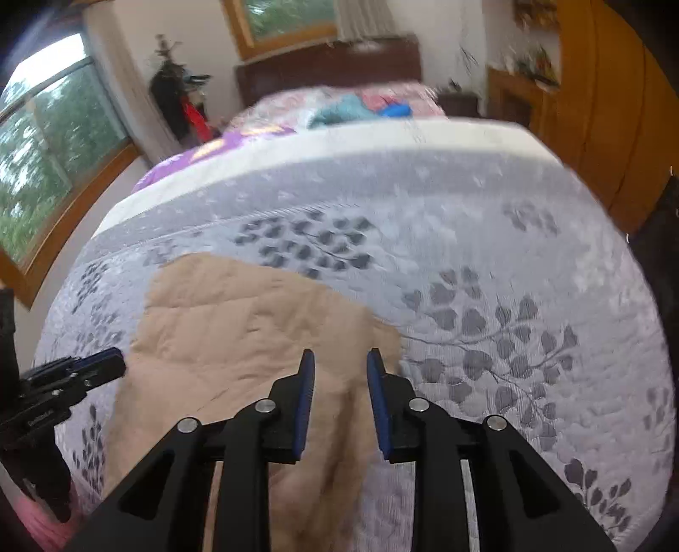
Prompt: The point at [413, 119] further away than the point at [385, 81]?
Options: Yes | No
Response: No

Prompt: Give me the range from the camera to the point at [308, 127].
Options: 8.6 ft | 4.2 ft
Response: 4.2 ft

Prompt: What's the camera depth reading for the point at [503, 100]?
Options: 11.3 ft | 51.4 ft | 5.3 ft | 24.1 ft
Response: 5.3 ft

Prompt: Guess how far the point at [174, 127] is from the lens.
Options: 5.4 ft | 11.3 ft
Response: 5.4 ft

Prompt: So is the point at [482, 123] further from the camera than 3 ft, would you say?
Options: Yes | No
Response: No

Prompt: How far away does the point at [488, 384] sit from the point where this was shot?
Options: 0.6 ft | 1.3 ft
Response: 0.6 ft

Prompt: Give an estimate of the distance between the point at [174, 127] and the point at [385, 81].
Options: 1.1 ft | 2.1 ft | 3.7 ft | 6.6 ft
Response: 6.6 ft

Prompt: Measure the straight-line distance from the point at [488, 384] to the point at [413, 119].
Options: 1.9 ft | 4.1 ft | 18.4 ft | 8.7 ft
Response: 1.9 ft

